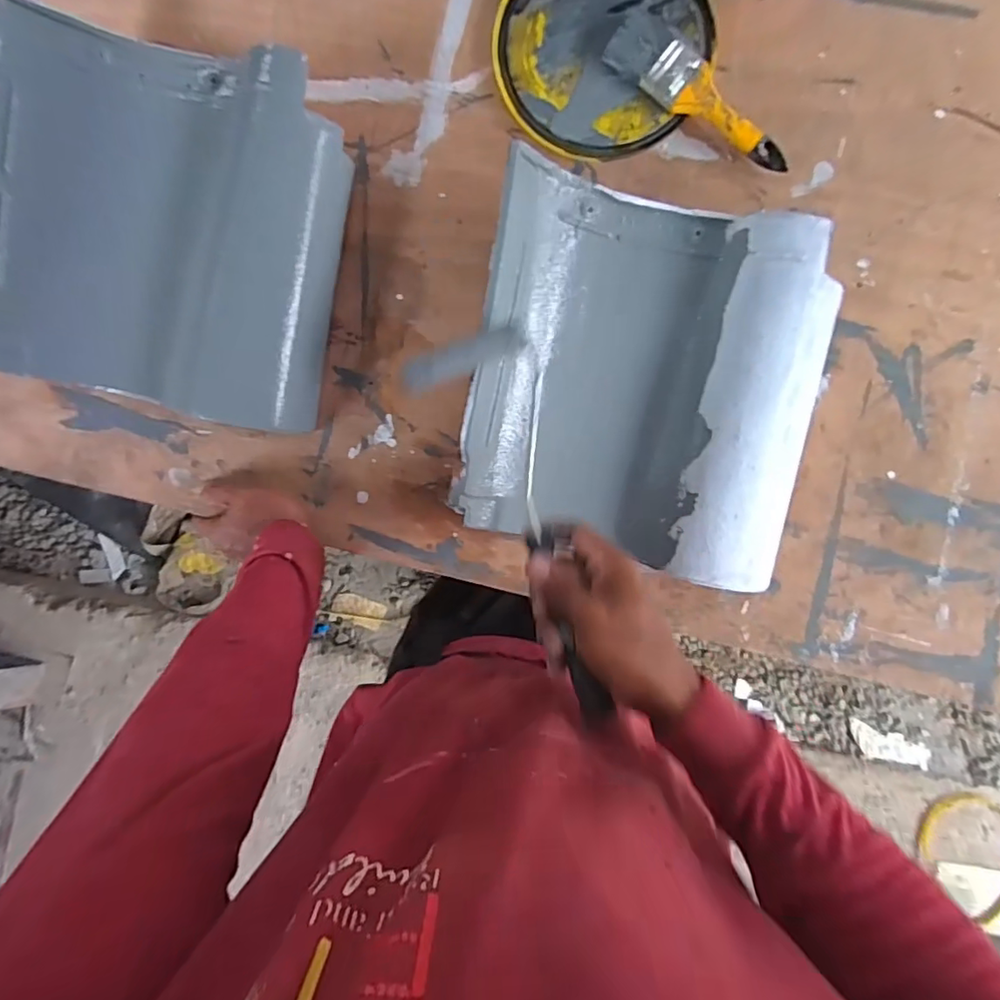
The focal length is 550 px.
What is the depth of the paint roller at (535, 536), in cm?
40.8
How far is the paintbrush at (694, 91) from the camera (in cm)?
48.3
